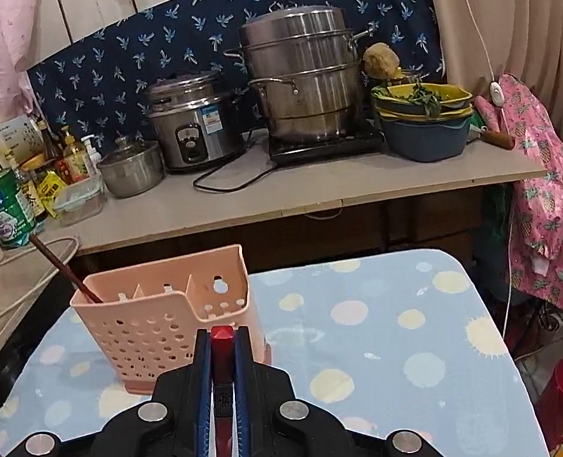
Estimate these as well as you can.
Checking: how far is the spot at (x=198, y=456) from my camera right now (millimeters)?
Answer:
61
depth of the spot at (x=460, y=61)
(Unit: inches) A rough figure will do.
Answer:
37
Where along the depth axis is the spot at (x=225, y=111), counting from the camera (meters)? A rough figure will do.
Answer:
0.94
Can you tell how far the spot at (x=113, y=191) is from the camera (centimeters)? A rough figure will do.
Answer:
91
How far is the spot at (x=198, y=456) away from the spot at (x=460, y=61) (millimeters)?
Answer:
1193
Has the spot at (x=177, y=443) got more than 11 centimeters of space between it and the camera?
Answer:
nope
